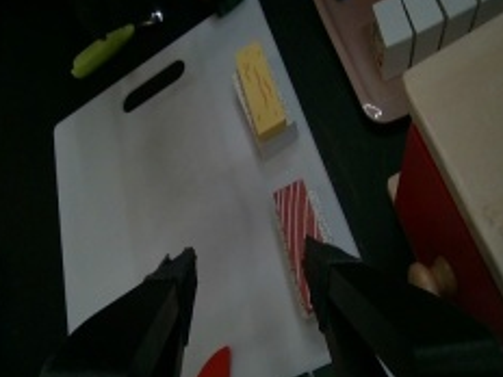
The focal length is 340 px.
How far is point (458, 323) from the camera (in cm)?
7.8
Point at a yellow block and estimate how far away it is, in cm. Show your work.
Position in the image: (263, 102)
Endpoints: (246, 95), (275, 86)
Size in the image = √((275 - 246)² + (95 - 86)²) = 30 px
True size ≈ 2.5 cm
Distance from the camera = focal length × true size / size in the image = 340 × 2.5 / 30 = 28.3 cm
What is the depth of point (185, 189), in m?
0.330
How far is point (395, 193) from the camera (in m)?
0.259
